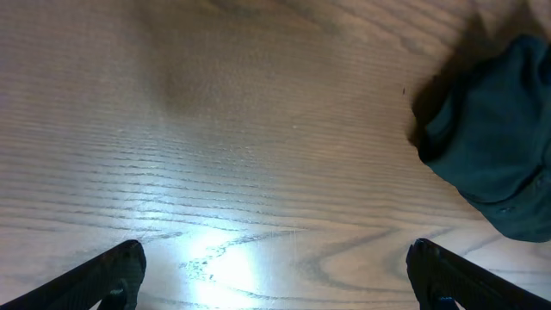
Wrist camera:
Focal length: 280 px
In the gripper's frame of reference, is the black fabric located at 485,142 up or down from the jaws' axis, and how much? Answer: down 2.9 centimetres
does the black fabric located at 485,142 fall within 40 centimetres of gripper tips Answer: yes
